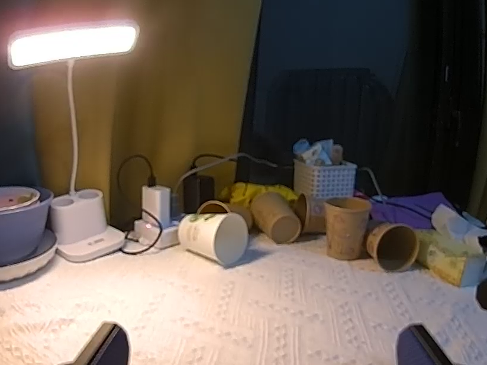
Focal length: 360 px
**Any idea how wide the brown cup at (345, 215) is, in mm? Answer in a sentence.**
From the image, the width of the brown cup at (345, 215) is estimated at 59 mm.

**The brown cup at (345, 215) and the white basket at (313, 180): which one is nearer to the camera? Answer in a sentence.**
Between the white basket at (313, 180) and the brown cup at (345, 215), the nearer to the camera turns out to be the brown cup.

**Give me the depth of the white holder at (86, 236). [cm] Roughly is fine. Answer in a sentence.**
Looking through the camera, the white holder at (86, 236) is about 49 cm away.

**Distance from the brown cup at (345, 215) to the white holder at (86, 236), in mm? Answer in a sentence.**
The brown cup at (345, 215) lies at a distance from the white holder at (86, 236) of about 380 mm.

